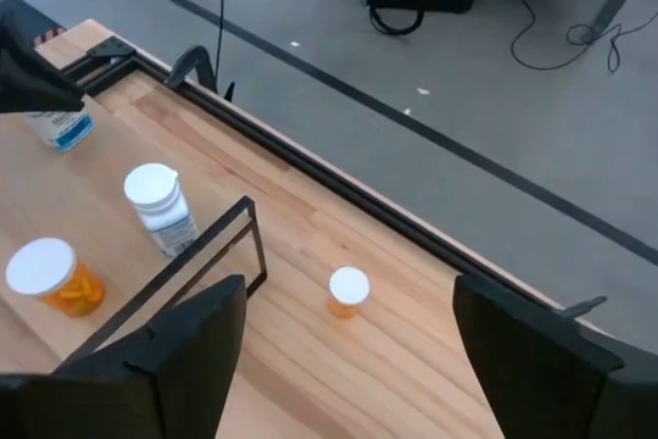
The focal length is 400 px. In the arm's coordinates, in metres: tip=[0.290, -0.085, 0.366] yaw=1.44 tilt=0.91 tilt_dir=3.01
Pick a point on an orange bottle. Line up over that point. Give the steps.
Orange bottle: at (347, 293)
Spot straight below the gripper: (325, 421)
Error right in the picture ≈ 0.024 m
Error up in the picture ≈ 0.124 m
Picture right, in the arm's axes = (cos(yaw), sin(yaw)) = (cos(1.44), sin(1.44)) = (0.130, 0.991)
Picture up, in the arm's axes = (-sin(yaw), cos(yaw)) = (-0.991, 0.130)
Move = error right * picture right + error up * picture up = 0.024 * (0.130, 0.991) + 0.124 * (-0.991, 0.130) = (-0.120, 0.040) m
New position = tip + move = (0.290, -0.085) + (-0.120, 0.040) = (0.170, -0.045) m
Distance to move = sqrt((-0.120)^2 + 0.040^2) = 0.126 m
Already lined up (within 0.02 m)? 0.126 >= 0.02, so no
